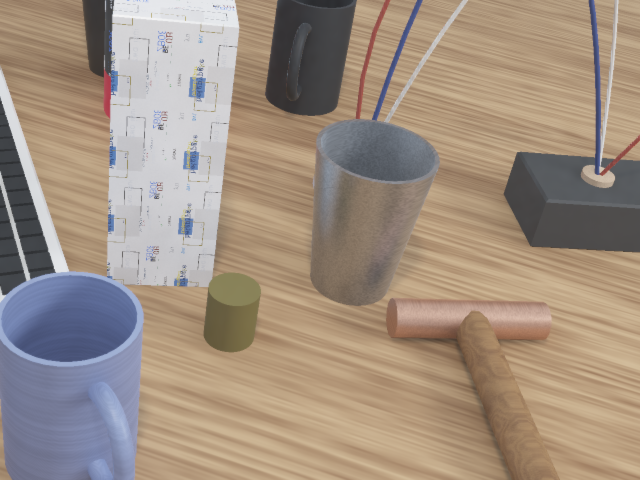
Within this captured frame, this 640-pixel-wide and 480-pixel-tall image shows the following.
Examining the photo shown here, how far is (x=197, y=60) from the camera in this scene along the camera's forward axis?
51.7cm

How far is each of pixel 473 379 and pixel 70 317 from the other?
255 mm

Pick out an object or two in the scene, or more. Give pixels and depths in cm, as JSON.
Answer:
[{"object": "box", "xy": [168, 137], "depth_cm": 54.4}]

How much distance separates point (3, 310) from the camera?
429 mm

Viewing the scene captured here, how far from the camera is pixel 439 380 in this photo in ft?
1.898

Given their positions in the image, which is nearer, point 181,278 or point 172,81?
point 172,81

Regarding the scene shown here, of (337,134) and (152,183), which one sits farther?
(337,134)

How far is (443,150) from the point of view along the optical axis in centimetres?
83.4

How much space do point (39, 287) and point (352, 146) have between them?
0.835 feet

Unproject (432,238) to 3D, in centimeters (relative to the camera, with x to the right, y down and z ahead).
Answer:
(9.0, -0.1, 71.1)

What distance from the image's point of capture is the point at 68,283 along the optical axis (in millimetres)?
459

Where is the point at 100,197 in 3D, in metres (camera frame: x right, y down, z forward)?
(-0.169, -0.033, 0.686)

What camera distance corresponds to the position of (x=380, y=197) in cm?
56.1

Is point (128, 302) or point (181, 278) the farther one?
point (181, 278)

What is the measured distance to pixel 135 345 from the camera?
429 millimetres

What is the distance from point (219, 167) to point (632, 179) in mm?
373

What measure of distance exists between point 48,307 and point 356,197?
7.97 inches

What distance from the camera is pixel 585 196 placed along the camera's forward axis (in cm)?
71.0
